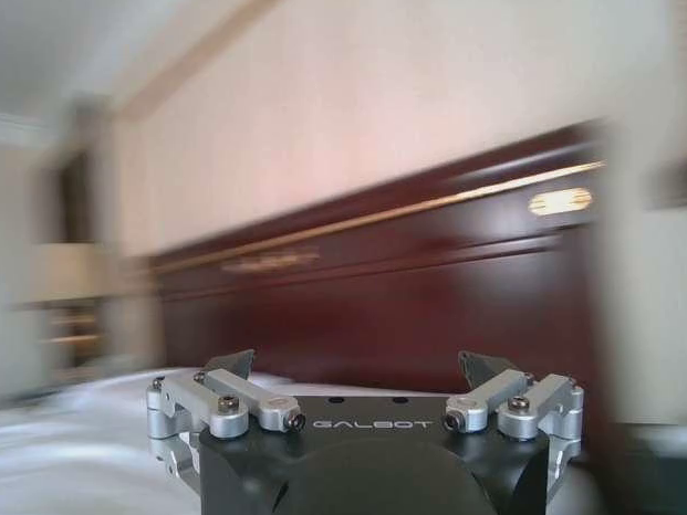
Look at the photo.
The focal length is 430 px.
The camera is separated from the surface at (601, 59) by 0.911 m.
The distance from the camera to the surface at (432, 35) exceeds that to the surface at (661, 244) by 0.332 m.
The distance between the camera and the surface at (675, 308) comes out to 0.828 m.
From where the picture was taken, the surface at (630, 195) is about 0.864 m away.
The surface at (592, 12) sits 0.919 m from the camera.
